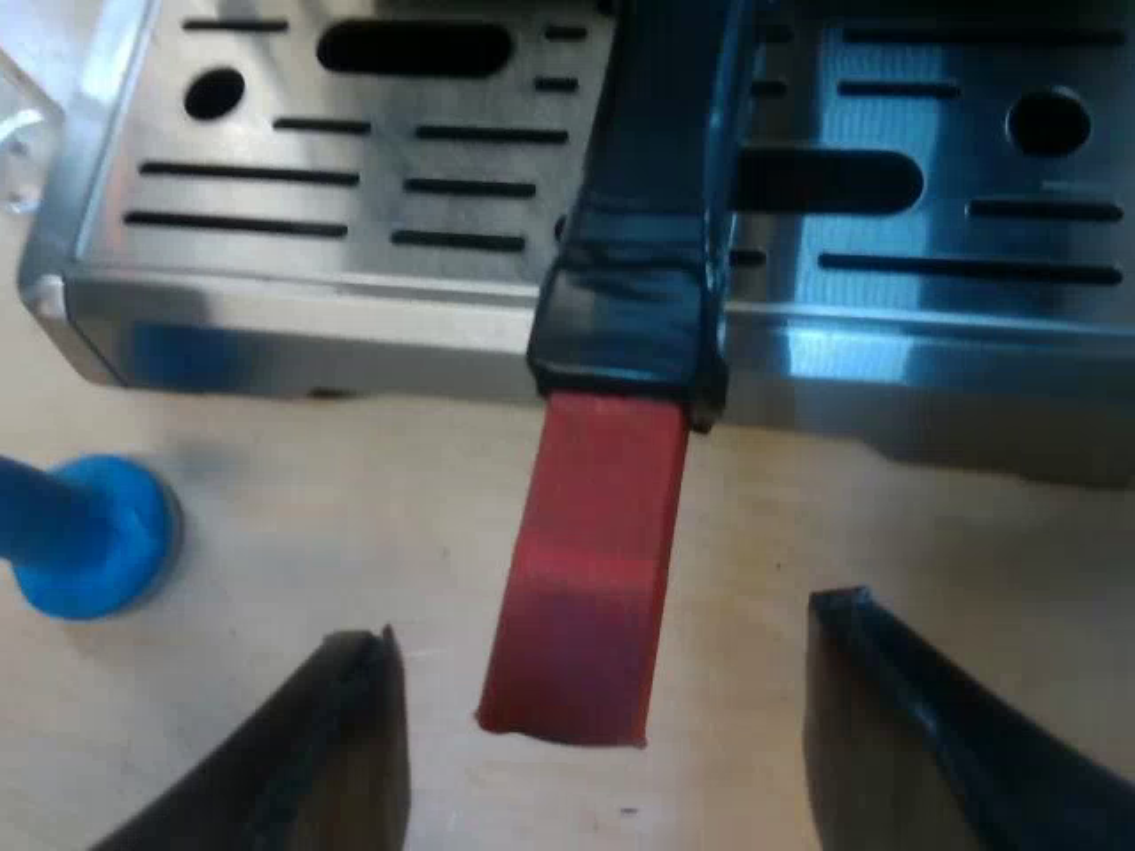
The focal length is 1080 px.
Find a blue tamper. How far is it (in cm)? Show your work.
Pixel: (80, 532)
Endpoints: (92, 456), (92, 617)
Span in the image = 617 − 456 = 161 px
True span ≈ 4.8 cm
Distance = focal length × true span / span in the image = 1080 × 4.8 / 161 = 32.2 cm
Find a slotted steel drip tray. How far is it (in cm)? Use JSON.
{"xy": [355, 195], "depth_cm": 29.0}
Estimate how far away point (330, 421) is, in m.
0.34
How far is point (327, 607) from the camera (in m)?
0.32
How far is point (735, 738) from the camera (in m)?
0.29
